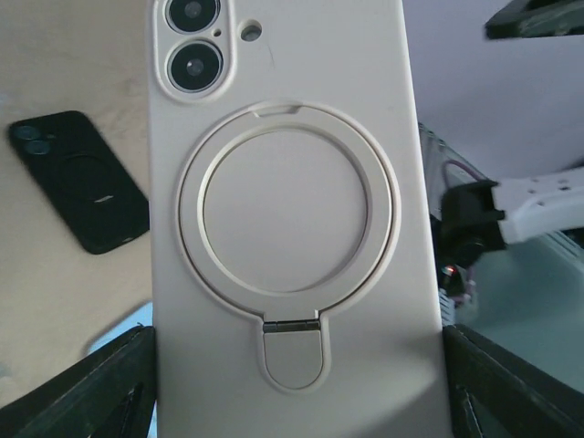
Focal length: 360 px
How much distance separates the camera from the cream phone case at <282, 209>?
9.3 cm.

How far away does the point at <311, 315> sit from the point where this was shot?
8.8 cm.

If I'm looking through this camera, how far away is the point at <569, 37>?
53.9 cm.

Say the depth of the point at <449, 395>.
8.5 cm.

